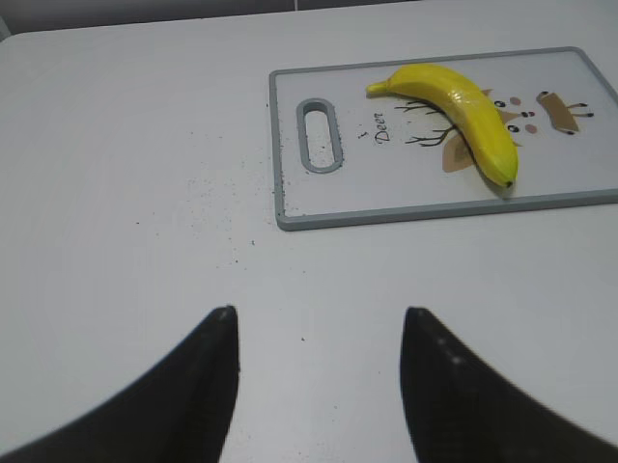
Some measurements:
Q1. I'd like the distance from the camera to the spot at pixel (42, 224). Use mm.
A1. 421

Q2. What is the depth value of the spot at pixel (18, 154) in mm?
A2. 481

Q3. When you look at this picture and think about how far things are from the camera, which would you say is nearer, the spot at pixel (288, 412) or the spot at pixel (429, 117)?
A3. spot at pixel (288, 412)

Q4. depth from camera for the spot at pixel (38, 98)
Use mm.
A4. 539

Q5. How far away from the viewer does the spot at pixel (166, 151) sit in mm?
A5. 472

